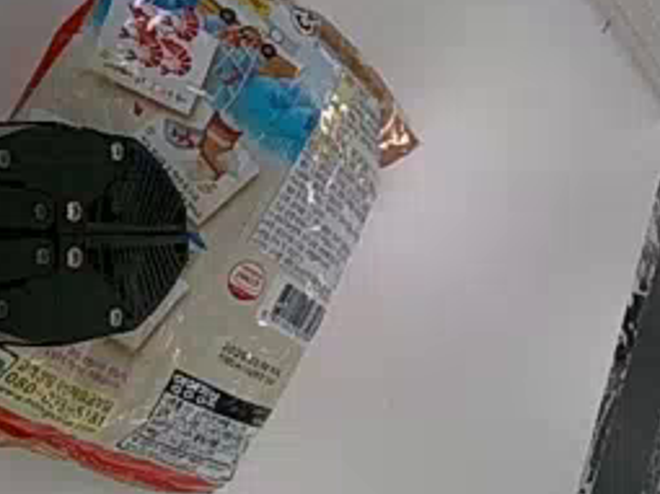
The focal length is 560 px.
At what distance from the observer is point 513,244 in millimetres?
386

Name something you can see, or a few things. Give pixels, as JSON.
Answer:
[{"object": "barcode", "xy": [296, 311]}]

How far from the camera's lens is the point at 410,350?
333mm

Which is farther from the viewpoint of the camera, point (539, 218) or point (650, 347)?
point (650, 347)

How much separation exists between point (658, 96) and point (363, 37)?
0.34 metres

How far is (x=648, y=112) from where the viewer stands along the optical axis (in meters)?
0.49

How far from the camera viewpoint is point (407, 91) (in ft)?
1.08

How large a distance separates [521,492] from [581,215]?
8.29 inches

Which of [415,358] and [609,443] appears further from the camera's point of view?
[609,443]

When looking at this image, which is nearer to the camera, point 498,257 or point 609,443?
point 498,257

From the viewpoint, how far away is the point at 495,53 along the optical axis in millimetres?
373

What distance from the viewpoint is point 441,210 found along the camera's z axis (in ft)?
1.14

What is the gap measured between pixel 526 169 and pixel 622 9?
176 mm

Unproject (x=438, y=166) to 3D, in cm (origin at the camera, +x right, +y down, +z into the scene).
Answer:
(6.8, -5.0, 34.4)

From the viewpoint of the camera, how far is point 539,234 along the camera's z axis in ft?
1.32

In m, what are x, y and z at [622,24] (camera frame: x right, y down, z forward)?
(0.245, -0.186, 0.449)

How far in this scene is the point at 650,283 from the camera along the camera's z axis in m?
1.97

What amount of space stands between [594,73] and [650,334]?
1.86 meters
